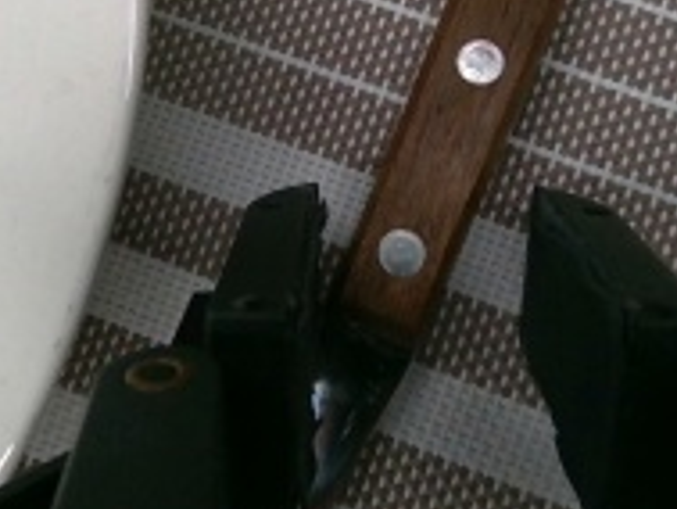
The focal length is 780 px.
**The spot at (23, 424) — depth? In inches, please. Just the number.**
3.3

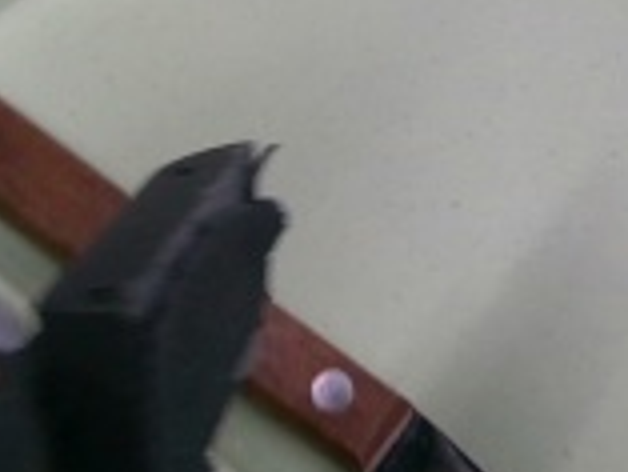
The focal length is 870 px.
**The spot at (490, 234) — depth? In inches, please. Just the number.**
6.2

